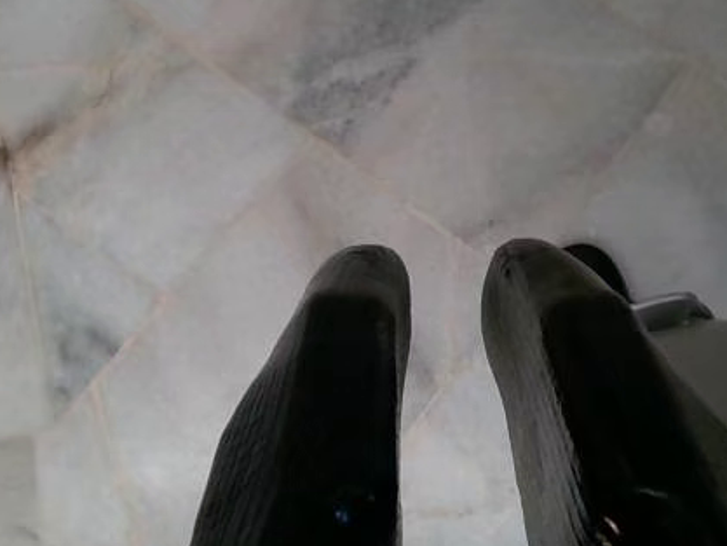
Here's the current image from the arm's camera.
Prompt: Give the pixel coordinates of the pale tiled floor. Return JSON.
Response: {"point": [180, 116]}

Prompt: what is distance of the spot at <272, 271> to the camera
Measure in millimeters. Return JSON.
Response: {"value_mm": 722}

